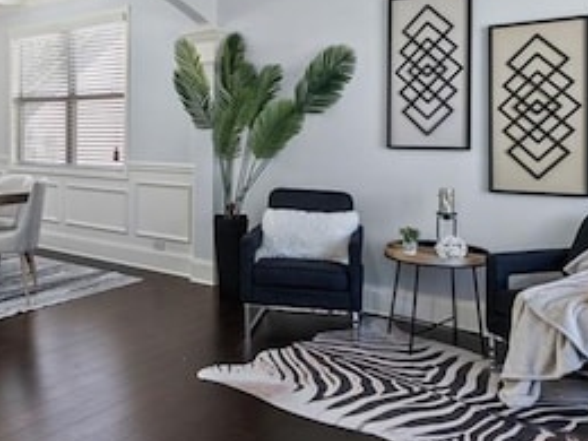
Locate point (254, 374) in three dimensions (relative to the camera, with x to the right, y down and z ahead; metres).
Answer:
(-0.23, 0.78, 3.43)

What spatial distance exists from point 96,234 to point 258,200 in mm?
2042

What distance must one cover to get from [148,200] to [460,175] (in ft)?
9.21

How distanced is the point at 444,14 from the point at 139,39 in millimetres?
2858

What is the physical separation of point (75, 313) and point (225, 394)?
162 cm

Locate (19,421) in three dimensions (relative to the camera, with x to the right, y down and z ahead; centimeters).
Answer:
(-119, 87, 270)

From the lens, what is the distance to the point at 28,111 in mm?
6711

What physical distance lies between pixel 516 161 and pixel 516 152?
0.18ft

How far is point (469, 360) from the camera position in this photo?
3879 millimetres

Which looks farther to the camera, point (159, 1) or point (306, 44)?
point (159, 1)

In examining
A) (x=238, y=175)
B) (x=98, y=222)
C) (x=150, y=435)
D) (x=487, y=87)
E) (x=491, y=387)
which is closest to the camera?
(x=150, y=435)

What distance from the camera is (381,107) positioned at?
14.8 feet

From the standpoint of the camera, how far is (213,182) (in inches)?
204

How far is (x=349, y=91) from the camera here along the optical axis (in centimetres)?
461

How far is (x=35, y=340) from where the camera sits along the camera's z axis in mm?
3699

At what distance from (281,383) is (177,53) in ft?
8.97

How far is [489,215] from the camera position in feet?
13.9

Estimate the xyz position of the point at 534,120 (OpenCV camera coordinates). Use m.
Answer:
(1.34, -0.59, 4.05)

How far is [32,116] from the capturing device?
6.68m

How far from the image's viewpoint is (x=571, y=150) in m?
3.97

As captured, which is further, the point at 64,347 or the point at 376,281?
the point at 376,281

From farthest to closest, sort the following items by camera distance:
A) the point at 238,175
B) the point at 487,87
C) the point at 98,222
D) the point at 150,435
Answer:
the point at 98,222
the point at 238,175
the point at 487,87
the point at 150,435

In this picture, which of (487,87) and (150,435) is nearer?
(150,435)
